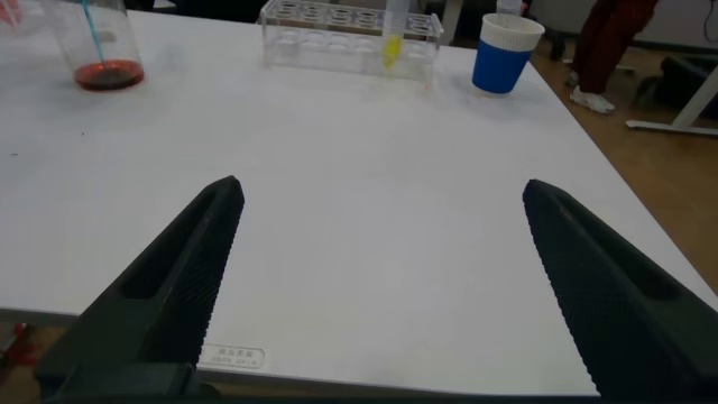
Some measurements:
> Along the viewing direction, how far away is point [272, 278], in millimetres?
263
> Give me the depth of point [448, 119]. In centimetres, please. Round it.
45
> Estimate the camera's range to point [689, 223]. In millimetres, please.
1497
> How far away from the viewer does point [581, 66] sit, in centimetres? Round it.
224
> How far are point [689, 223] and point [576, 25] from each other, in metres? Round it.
2.39
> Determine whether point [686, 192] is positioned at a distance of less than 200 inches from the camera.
Yes.
